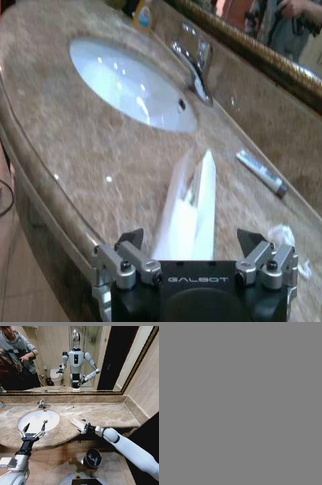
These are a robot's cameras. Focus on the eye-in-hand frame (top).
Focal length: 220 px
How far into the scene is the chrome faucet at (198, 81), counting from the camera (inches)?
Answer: Approximately 26.5 in.
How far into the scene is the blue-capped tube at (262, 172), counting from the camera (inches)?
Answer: Approximately 17.3 in.
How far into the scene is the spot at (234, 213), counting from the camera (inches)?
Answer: Approximately 12.9 in.
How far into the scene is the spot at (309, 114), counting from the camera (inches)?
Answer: Approximately 18.3 in.
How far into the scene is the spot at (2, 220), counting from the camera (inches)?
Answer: Approximately 45.8 in.
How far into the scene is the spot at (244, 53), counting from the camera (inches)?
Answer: Approximately 24.9 in.
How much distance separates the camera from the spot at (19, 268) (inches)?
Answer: The camera is 41.2 in from the spot at (19, 268).
